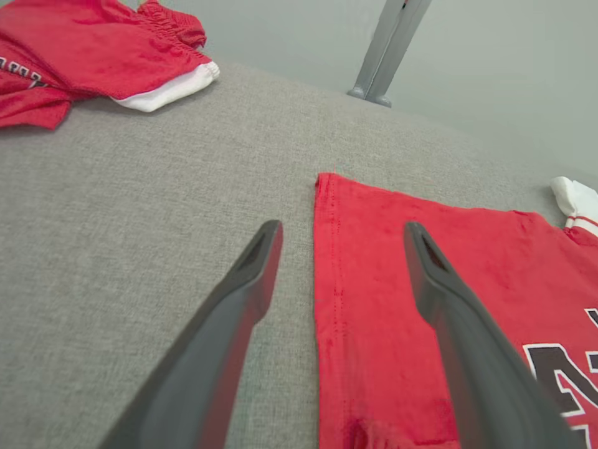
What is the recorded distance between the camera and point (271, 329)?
0.17 metres

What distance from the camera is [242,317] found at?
0.248 feet

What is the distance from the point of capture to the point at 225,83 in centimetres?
30.1

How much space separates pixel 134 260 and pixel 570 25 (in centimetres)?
78.5

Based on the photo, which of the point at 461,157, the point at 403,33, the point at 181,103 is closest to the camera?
the point at 181,103

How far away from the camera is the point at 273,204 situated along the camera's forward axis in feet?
0.70

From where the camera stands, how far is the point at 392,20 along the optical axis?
1.756ft

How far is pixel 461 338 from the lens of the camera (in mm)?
63

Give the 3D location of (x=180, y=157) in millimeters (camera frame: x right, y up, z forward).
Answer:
(-83, 48, 223)

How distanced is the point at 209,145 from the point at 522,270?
262 mm

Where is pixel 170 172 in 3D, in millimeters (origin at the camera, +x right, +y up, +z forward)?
(-86, 35, 214)

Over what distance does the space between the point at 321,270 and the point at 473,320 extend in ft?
0.42

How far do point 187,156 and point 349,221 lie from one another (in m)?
0.12

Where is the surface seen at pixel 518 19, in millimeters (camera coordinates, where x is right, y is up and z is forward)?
(405, 381, 498)

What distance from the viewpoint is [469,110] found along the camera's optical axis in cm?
64.8

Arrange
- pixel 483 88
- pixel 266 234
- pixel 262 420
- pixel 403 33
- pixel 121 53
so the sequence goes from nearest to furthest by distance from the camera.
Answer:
pixel 266 234 → pixel 262 420 → pixel 121 53 → pixel 403 33 → pixel 483 88

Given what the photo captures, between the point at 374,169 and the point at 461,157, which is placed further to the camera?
the point at 461,157

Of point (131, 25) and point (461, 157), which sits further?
point (461, 157)

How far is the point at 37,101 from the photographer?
0.22 meters

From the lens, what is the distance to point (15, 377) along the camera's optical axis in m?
0.14

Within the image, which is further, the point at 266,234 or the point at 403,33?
the point at 403,33

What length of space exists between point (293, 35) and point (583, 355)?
635mm

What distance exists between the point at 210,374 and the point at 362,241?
0.16 m
